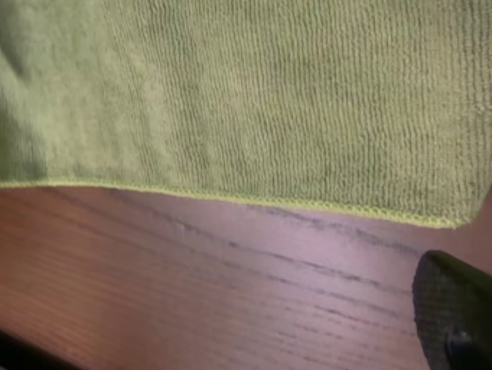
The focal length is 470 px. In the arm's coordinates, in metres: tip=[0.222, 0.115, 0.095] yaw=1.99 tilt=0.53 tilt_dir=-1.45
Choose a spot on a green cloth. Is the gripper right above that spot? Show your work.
Green cloth: pixel (230, 26)
Where the gripper would land: (315, 140)
Gap right in the picture ≈ -0.038 m
Gap up in the picture ≈ 0.042 m
Picture right, in the arm's axes = (cos(yaw), sin(yaw)) = (cos(1.99), sin(1.99)) = (-0.407, 0.913)
Picture up, in the arm's axes = (-sin(yaw), cos(yaw)) = (-0.913, -0.407)
Move = gap right × picture right + gap up × picture up = -0.038 × (-0.407, 0.913) + 0.042 × (-0.913, -0.407) = (-0.023, -0.052) m
New position = tip + move = (0.222, 0.115) + (-0.023, -0.052) = (0.199, 0.063) m
Distance to move = √((-0.023)² + (-0.052)²) = 0.057 m
Lined up (within 0.02 m)? 0.057 ≥ 0.02, so no
